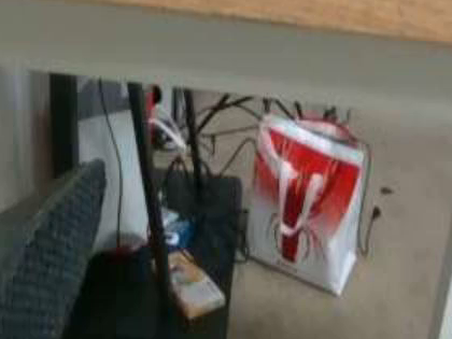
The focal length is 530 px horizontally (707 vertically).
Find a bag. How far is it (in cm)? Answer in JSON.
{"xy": [309, 167], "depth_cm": 138.7}
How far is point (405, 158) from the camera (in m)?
2.31
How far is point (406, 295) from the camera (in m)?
1.48
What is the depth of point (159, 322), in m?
1.14
